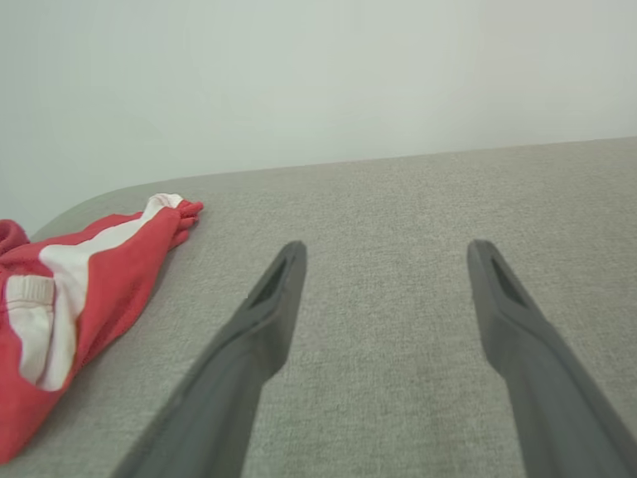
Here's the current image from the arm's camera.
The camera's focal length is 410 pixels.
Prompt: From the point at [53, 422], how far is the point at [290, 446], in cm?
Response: 11.9

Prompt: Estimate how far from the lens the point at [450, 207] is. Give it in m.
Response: 0.283

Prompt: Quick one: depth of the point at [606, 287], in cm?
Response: 19.3

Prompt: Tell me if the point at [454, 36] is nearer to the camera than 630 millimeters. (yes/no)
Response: yes

